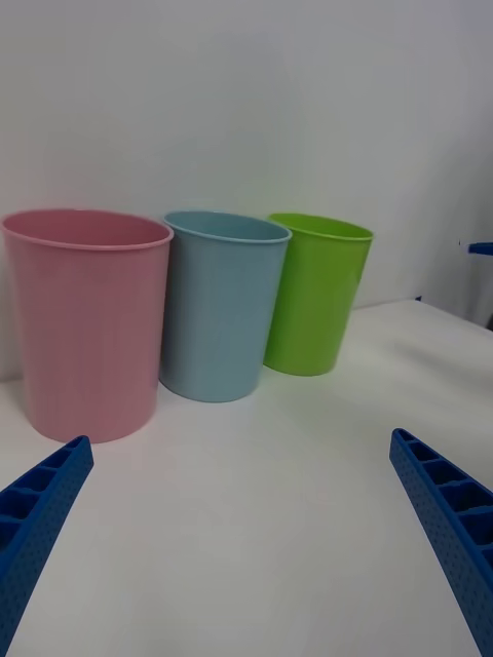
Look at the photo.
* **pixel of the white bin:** Not found.
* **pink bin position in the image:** (88, 318)
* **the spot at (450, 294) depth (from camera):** 118.1 centimetres.
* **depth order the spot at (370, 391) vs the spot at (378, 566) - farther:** The spot at (370, 391).
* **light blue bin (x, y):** (223, 302)
